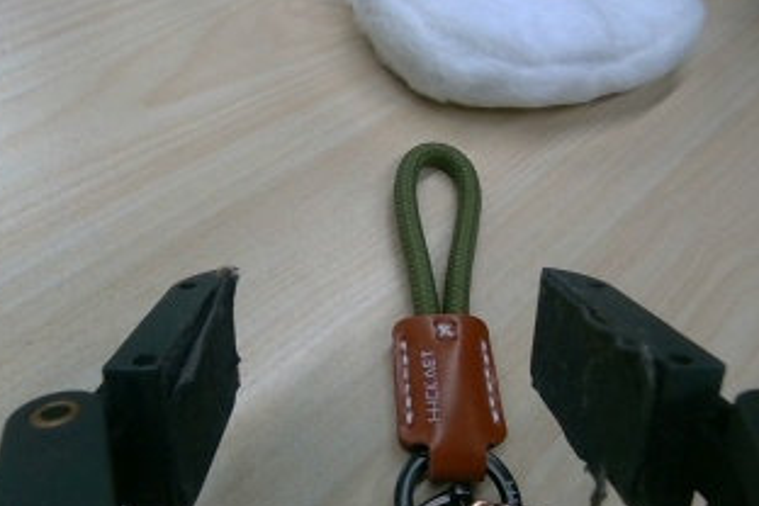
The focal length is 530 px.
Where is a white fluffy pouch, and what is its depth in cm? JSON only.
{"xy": [495, 42], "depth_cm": 17.7}
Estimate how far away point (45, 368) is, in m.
0.126
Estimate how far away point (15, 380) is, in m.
0.124
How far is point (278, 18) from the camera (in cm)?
21.0
